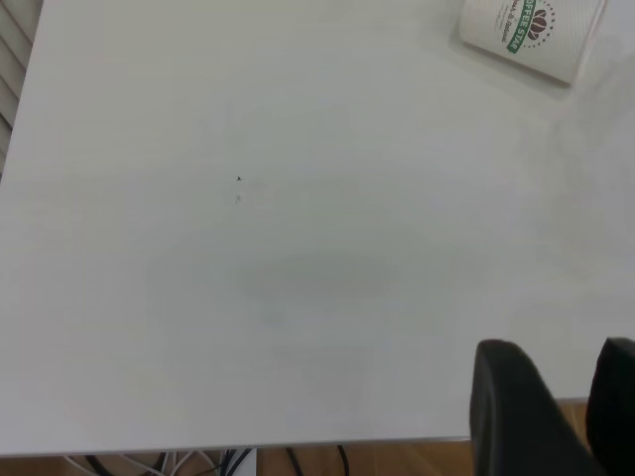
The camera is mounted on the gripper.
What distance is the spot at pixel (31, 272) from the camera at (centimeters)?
51.9 centimeters.
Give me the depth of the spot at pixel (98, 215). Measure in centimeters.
54.2 centimeters.
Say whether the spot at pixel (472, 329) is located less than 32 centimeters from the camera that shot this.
No.
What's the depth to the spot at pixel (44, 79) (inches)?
24.1 inches.
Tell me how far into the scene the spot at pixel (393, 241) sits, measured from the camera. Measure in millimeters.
525 millimeters.
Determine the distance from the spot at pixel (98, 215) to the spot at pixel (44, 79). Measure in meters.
0.174 meters.
